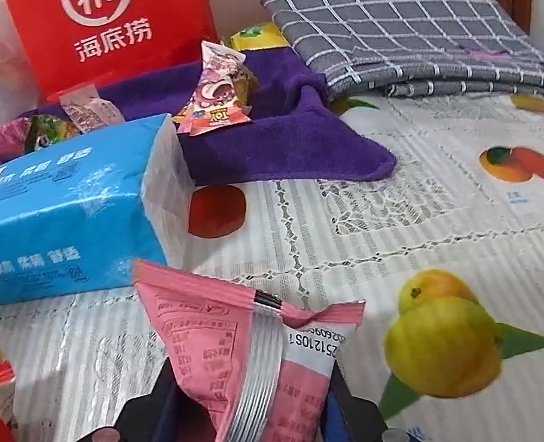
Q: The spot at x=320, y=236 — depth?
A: 19.3 centimetres
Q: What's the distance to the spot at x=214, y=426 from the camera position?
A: 8.5 centimetres
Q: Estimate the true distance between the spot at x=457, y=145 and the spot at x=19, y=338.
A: 31.8 centimetres
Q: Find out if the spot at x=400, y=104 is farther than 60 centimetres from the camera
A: no
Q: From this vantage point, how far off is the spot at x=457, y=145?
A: 25.0 centimetres
